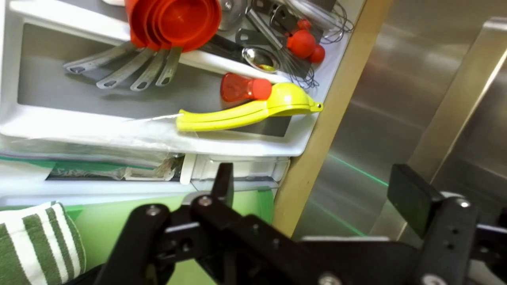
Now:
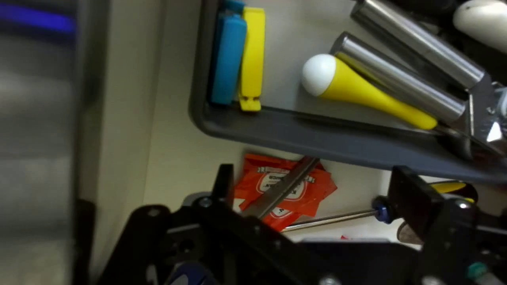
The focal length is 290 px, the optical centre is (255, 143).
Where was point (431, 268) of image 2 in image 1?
on the gripper
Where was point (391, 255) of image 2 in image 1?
on the gripper
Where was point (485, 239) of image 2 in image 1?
on the gripper
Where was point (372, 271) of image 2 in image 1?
on the gripper
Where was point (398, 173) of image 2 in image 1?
on the gripper
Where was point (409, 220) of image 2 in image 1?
on the gripper
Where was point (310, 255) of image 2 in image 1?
on the gripper
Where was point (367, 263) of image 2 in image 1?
on the gripper
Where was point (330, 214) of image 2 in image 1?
out of view
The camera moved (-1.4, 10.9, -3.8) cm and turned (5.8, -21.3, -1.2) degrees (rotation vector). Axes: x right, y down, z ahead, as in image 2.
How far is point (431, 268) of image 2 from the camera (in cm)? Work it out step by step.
In image 1: it moves with the camera, so can't triangulate
Depth ≈ 7.3 cm
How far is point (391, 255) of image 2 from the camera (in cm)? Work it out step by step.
In image 1: it moves with the camera, so can't triangulate
Depth ≈ 8.9 cm
